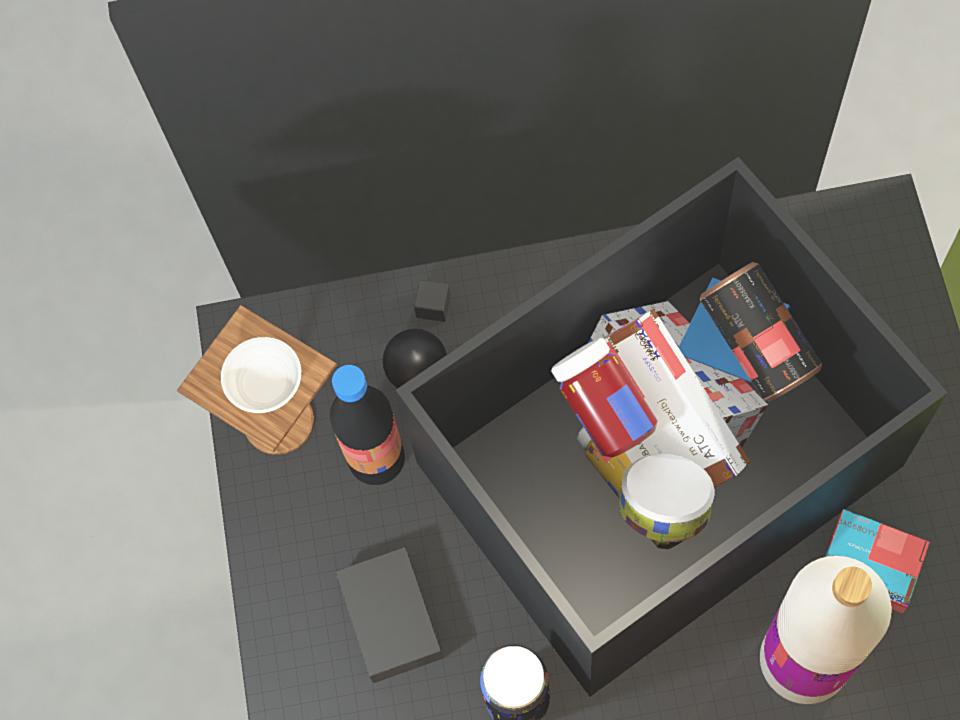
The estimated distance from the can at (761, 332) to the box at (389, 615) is 0.46 metres.
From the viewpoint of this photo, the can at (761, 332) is 1.59 metres away.
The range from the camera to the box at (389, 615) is 1.65 metres.
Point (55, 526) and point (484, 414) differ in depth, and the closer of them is point (484, 414).
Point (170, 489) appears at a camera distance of 2.65 metres.
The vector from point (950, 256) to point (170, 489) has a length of 1.26 metres.
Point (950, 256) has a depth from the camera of 2.09 metres.
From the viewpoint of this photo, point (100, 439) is 2.69 metres away.
